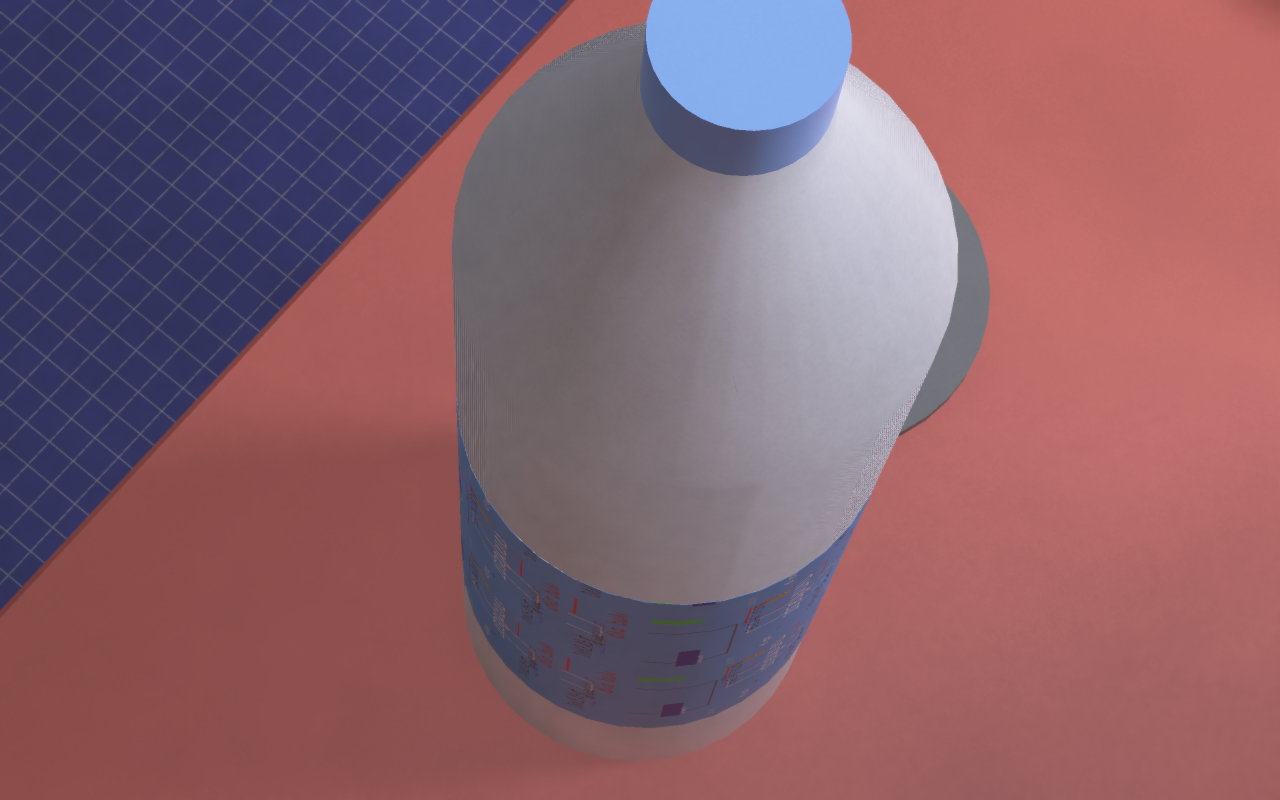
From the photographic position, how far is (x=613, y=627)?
53.6 cm

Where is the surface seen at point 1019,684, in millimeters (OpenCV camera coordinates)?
(97, 73, 671)

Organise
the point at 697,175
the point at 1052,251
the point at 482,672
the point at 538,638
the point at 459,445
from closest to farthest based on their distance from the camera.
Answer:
the point at 697,175, the point at 459,445, the point at 538,638, the point at 482,672, the point at 1052,251

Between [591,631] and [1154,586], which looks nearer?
[591,631]

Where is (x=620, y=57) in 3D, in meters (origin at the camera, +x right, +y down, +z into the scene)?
(-0.003, -0.055, 0.421)

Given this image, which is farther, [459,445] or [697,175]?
[459,445]

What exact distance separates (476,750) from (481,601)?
0.070m

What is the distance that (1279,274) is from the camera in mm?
712

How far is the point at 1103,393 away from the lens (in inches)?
27.49

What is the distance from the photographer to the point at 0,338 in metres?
1.653

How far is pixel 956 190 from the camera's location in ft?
2.347

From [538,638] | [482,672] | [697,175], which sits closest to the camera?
[697,175]

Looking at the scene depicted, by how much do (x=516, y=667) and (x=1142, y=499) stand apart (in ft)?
0.593

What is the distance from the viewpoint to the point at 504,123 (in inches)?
17.74

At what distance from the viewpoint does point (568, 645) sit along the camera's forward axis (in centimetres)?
56.3

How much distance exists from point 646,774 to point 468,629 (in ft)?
0.191

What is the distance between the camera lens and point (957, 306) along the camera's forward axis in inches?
27.55

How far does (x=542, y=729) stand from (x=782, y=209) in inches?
11.09

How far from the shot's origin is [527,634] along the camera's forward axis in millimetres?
578

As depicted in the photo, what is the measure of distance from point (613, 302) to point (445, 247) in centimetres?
28.9

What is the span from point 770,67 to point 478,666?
1.031 ft

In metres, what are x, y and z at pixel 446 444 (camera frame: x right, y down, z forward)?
(-0.050, 0.012, 0.683)
